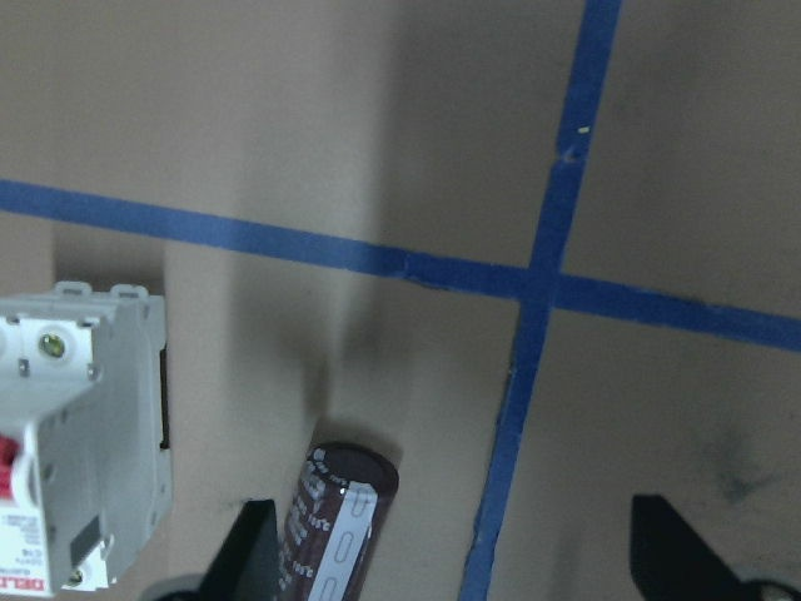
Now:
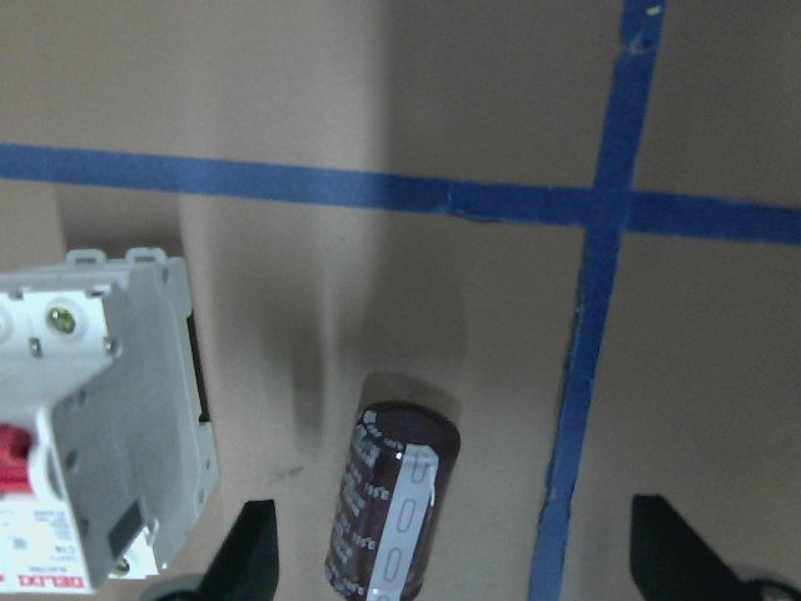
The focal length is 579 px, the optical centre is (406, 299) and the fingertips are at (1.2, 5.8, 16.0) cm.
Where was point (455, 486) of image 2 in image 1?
[390, 524]
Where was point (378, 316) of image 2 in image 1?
[334, 363]
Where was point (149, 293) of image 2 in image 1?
[131, 327]
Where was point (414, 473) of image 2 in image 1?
[355, 508]
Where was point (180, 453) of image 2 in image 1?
[140, 476]
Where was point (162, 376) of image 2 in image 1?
[132, 402]
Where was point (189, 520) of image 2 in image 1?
[140, 539]
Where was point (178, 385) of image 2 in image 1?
[145, 412]
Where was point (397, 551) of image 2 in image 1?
[332, 580]
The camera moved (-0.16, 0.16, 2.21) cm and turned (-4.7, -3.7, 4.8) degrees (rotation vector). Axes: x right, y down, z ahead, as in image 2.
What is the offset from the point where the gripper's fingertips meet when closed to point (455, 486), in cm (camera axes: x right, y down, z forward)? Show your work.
Match in image 1: (390, 524)
Lens distortion: small
Without the rotation = (390, 524) rotated by (4.7, 3.7, -4.8) degrees = (444, 470)
Shift in y = 470 - 486 = -16 px
Pixels from centre = 470 - 299 = 171 px
Depth = (focal length * move down - pixels from centre * move ahead) / shift = (579 * 0.16 - 171 * 2.21) / (-16) = (92.64 - 377.91) / (-16) = -285.27 / (-16) = 17.8 cm
Right of the camera = (x - centre x) * depth / focal length = (455 - 406) * 17.8 / 579 = 1.5 cm
Down from the camera = (y - centre y) * depth / focal length = (486 - 299) * 17.8 / 579 = 5.7 cm
From the fingertips = (right, down, depth) - fingertips = (1.5, 5.7, 17.8) - (1.2, 5.8, 16.0) = (0.3, -0.1, 1.8) cm
If I closed now, would that point be between the fingertips? no
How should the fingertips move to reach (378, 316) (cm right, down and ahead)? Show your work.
Match in image 1: (334, 363)
Lens distortion: small
Without the rotation = (334, 363) rotated by (4.7, 3.7, -4.8) degrees = (376, 319)
Shift in y = 319 - 316 = 3 px, too small to triangulate
Depth ~ 16.9 cm
Right of the camera = (x - centre x) * depth / focal length = (378 - 406) * 16.9 / 579 = -0.8 cm
Down from the camera = (y - centre y) * depth / focal length = (316 - 299) * 16.9 / 579 = 0.5 cm
From the fingertips = (right, down, depth) - fingertips = (-0.8, 0.5, 16.9) - (1.2, 5.8, 16.0) = (-2.0, -5.3, 0.9) cm
If I closed now, would that point be between the fingertips? no
